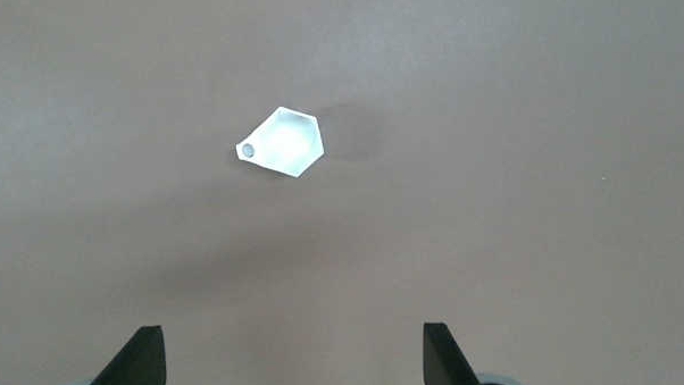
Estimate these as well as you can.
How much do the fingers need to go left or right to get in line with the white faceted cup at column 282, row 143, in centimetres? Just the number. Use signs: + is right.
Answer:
-4.1
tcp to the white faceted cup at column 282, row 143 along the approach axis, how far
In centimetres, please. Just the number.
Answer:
44.4
